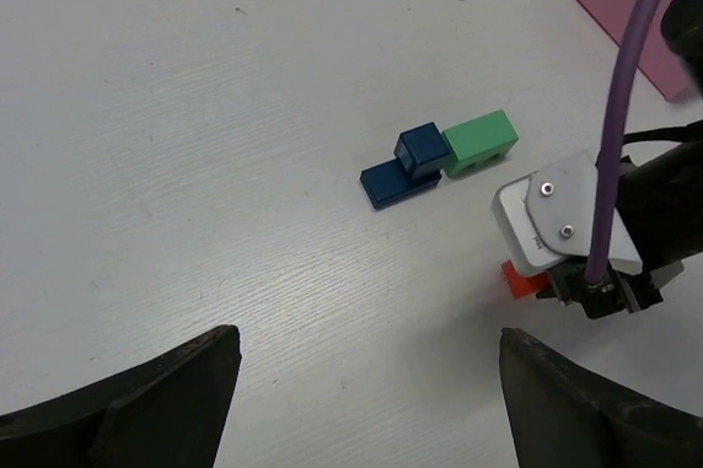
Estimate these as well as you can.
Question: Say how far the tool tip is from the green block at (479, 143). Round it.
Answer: Distance is 11 inches.

